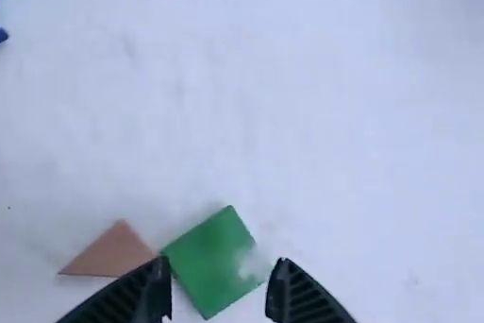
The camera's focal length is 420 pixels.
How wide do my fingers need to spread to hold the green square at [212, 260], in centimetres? 3.6 centimetres
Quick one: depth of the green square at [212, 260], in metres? 0.178 metres
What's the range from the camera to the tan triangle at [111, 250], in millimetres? 176 millimetres
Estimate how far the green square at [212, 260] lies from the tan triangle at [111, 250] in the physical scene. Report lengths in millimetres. 42 millimetres
